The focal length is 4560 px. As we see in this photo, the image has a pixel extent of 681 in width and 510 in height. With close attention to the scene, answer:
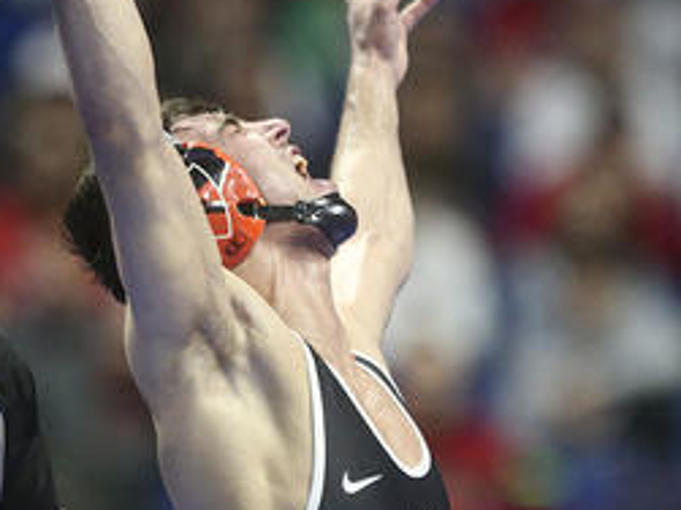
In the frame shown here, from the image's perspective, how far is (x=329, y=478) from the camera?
870 centimetres

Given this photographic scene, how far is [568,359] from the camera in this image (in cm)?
1979

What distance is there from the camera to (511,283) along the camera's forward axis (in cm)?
2056

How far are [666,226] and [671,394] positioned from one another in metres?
1.95

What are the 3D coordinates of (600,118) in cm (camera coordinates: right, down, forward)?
(126, -66, 2198)

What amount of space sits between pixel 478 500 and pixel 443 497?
7.68 metres

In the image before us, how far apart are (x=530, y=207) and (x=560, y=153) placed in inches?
25.7

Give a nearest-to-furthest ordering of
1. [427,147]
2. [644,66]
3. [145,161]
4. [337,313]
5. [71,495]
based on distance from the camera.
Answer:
[145,161] → [337,313] → [71,495] → [427,147] → [644,66]

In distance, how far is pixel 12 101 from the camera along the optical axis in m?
19.0

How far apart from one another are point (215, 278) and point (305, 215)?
3.38 ft

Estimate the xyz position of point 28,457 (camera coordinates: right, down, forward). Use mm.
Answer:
(-623, 404, 9125)

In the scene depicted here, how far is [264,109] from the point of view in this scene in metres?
19.0

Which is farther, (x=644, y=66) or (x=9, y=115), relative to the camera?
(x=644, y=66)

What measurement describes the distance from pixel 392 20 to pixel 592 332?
908 centimetres

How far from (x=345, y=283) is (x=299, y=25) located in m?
11.4

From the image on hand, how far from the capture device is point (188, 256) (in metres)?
8.20

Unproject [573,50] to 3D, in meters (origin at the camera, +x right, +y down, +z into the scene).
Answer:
(1.16, -1.02, 22.68)

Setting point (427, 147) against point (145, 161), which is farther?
point (427, 147)

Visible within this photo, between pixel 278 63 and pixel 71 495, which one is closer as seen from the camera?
pixel 71 495

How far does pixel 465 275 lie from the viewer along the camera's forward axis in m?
19.6

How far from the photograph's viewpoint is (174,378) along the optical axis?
8392 millimetres

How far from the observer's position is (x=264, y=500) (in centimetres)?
854

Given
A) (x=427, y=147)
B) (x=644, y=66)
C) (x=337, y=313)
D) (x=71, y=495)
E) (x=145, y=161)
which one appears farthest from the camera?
(x=644, y=66)
